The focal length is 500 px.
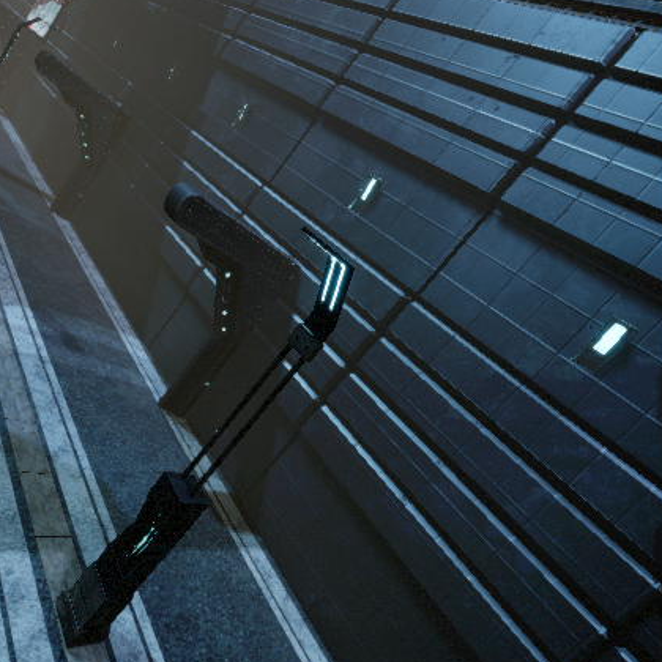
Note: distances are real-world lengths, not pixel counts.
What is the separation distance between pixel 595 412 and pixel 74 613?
793cm

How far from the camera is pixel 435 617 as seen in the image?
27.5 feet

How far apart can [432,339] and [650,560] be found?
460 cm

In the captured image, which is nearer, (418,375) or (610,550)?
(610,550)

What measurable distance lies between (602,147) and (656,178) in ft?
3.53

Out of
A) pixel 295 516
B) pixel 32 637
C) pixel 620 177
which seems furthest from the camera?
pixel 295 516

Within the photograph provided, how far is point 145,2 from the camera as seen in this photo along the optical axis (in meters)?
22.0

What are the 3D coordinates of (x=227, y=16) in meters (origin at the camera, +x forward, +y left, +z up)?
(17.68, 3.67, 10.81)

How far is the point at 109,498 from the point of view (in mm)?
8280

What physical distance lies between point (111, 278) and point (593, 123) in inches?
571

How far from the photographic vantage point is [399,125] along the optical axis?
11.9 metres

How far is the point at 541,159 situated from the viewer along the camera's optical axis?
9.88 meters

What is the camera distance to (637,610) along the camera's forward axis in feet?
23.2

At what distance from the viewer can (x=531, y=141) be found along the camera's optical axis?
10.1 m

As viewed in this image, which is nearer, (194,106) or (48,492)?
(48,492)

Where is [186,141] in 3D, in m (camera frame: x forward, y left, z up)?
(16.70, 4.89, 6.30)

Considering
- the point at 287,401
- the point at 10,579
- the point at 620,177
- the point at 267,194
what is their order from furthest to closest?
the point at 267,194, the point at 287,401, the point at 620,177, the point at 10,579

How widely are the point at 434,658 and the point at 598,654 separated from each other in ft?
7.72

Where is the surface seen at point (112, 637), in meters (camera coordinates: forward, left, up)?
(6.20, 2.91, -4.08)

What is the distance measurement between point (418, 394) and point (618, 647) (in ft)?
15.0

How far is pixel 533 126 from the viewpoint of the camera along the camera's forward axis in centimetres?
1018

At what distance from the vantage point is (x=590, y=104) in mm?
9735

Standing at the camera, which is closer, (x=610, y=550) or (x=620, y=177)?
(x=610, y=550)
